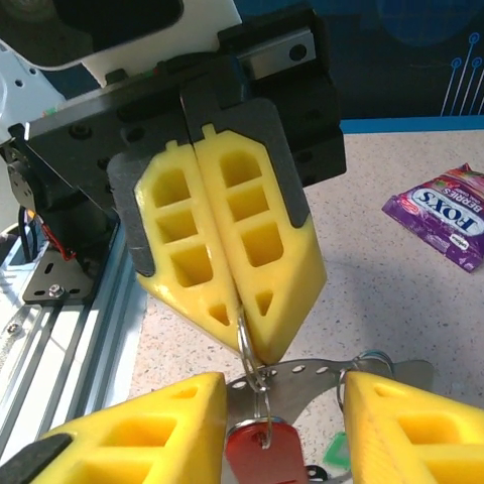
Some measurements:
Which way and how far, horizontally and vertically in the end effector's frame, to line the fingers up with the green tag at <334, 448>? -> Right by 39mm and down by 196mm
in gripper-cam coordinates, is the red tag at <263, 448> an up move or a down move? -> Down
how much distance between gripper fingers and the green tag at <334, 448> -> 239mm
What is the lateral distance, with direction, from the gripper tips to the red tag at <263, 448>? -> Left by 6mm
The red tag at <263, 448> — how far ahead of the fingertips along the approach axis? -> 5mm
